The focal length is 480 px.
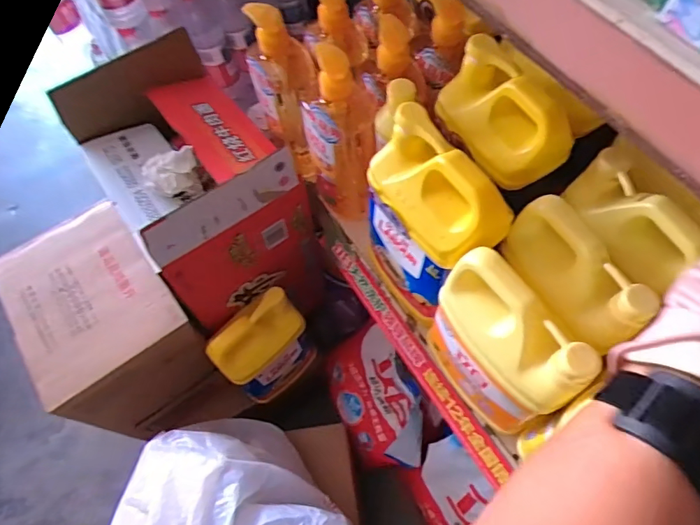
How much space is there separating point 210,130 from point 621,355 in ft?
1.825

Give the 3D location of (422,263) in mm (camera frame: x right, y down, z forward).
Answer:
(75, 1, 497)

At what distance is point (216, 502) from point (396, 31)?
566 mm

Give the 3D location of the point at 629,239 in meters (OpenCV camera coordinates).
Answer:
(0.262, -0.022, 0.451)

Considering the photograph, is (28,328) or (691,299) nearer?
(691,299)

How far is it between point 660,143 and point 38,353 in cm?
70.4

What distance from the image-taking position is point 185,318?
68.0cm

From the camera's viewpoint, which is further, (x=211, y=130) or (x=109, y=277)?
(x=109, y=277)

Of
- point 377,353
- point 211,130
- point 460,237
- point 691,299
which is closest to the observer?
point 691,299

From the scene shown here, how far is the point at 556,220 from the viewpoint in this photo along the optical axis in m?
0.430

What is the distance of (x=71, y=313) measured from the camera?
674 millimetres

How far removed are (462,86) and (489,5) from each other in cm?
26.7

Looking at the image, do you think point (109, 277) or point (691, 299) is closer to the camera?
point (691, 299)

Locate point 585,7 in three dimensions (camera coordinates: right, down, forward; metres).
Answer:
(0.109, -0.119, 0.224)

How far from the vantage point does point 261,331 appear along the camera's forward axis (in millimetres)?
711

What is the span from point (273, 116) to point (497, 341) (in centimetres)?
40.0

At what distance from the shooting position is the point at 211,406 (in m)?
0.917

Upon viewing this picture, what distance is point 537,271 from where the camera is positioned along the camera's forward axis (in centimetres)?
45.1

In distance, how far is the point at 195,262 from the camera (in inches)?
24.71

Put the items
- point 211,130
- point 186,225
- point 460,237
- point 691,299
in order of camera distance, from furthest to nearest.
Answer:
1. point 211,130
2. point 186,225
3. point 460,237
4. point 691,299

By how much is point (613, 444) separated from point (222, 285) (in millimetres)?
584

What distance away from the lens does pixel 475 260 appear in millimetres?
413

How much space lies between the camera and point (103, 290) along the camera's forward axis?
700 millimetres
